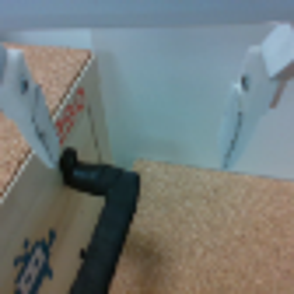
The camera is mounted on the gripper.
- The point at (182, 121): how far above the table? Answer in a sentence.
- It's 7.7 centimetres up.
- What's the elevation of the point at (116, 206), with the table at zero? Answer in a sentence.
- It's 15.5 centimetres up.
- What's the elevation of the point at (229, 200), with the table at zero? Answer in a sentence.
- Its height is 0.0 centimetres.
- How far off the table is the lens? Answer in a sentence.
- The camera is at 43.5 centimetres.
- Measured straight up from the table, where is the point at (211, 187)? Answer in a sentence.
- Its height is 0.0 centimetres.
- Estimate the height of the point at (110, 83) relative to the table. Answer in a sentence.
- Its height is 12.7 centimetres.
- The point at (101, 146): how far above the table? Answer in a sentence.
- Its height is 10.0 centimetres.
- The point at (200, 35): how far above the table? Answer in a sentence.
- It's 20.4 centimetres up.
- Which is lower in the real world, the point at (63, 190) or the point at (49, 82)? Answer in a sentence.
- It's the point at (63, 190).
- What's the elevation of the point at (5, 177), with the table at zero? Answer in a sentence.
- It's 21.2 centimetres up.
